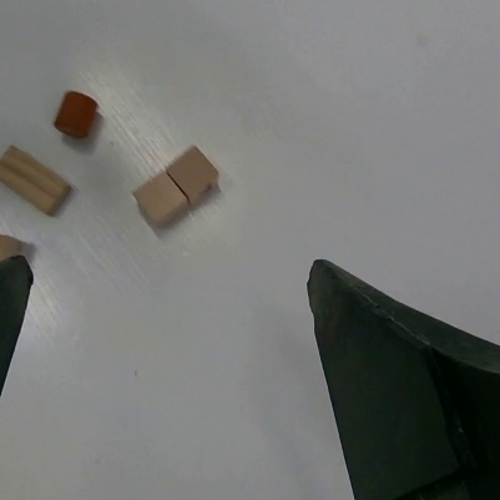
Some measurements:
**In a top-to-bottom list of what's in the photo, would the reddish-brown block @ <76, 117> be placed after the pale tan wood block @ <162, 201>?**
no

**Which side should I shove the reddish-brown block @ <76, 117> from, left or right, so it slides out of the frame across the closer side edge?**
right

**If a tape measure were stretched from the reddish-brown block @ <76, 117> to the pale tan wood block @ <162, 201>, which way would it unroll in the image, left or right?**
right

